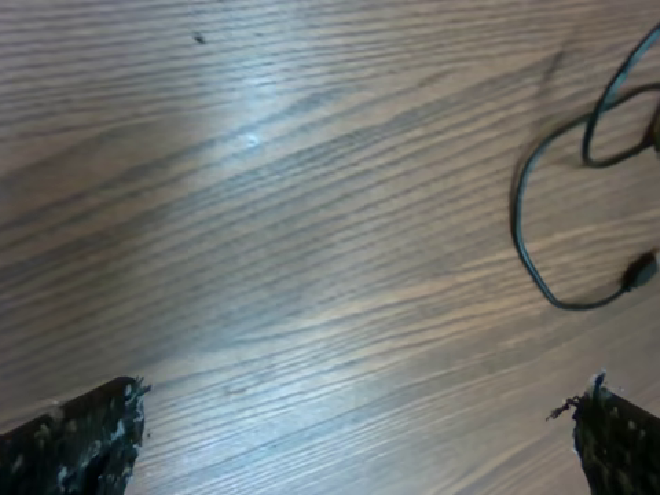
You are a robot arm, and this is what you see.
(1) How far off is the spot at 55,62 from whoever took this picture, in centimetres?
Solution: 20.2 cm
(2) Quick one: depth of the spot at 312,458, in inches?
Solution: 11.3 in
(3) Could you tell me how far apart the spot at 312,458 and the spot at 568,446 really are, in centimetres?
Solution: 22.6 cm
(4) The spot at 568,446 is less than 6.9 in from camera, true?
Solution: nope
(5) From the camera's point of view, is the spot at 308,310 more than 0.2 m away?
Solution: yep
